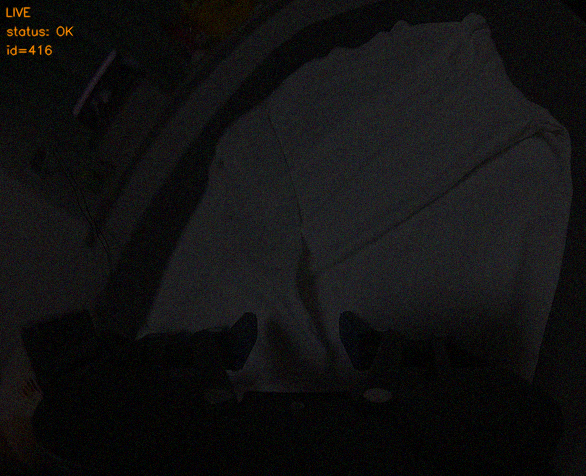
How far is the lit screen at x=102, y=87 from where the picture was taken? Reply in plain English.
The camera is 0.671 meters from the lit screen at x=102, y=87.
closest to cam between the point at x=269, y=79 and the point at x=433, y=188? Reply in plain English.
The point at x=433, y=188 is the nearer one.
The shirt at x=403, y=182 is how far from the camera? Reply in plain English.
Approximately 0.181 meters.
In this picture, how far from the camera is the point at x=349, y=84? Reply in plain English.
About 0.298 meters from the camera.
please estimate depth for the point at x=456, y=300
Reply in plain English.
I'd say 0.125 meters.
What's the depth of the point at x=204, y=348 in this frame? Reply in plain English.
About 0.081 meters from the camera.
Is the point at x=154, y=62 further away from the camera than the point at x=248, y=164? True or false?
true
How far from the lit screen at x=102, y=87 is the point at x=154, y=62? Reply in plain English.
Just about 0.508 meters.
